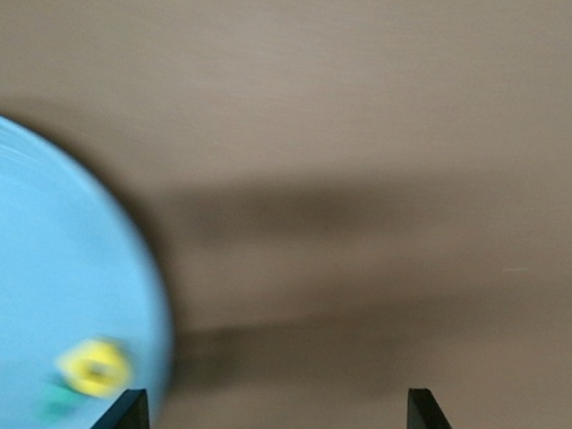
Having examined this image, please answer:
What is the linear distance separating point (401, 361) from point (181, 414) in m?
0.12

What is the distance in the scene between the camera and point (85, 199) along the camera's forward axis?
0.20m

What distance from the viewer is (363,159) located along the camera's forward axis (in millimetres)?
205

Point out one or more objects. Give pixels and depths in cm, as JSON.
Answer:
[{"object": "yellow letter", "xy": [92, 366], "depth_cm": 21.5}]

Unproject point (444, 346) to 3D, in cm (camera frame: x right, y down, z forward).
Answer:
(8.2, 6.9, 22.1)

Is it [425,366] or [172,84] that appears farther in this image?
[425,366]

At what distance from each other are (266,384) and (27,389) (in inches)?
4.69

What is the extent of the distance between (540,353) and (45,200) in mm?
257

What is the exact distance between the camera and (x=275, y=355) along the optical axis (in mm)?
222

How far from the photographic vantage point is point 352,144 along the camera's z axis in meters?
0.20

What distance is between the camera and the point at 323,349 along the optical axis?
22.2cm

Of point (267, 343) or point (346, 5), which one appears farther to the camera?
point (267, 343)

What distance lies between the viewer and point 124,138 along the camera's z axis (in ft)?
0.67

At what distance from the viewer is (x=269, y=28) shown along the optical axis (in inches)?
7.69

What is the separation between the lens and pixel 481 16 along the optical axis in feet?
0.64

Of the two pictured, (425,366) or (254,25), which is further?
(425,366)

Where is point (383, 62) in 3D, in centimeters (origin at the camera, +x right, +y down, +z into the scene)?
(4.4, -6.8, 19.7)

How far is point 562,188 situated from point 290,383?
167 millimetres
